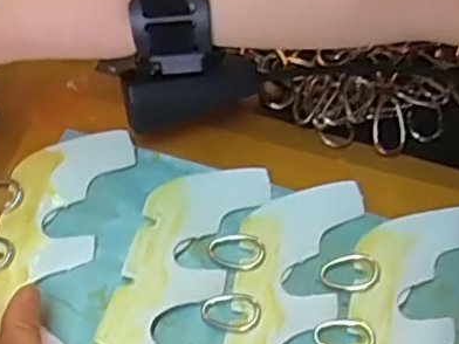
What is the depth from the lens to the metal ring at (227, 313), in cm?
34.2
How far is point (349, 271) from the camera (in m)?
0.346
